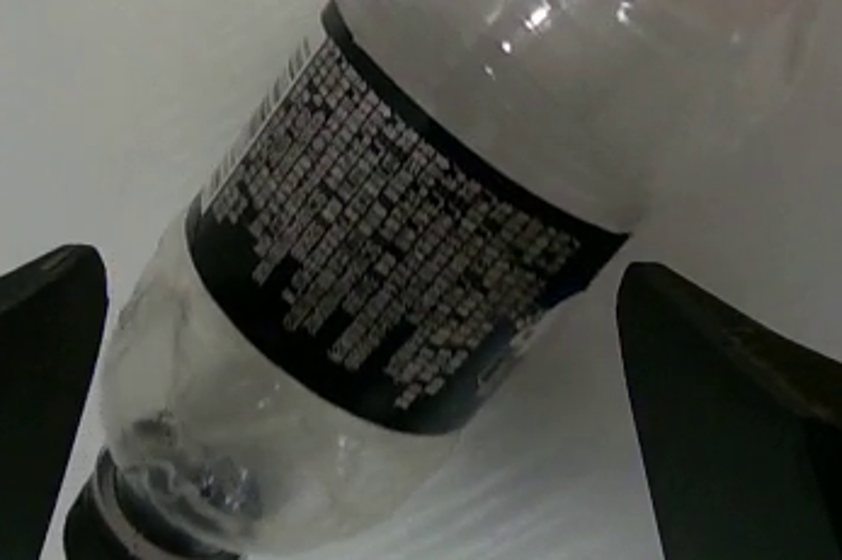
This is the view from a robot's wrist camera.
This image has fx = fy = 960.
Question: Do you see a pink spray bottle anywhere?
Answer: Nope.

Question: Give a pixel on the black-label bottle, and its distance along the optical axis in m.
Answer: (x=442, y=238), 0.119 meters

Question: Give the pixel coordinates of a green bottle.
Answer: I can't find the green bottle in this picture.

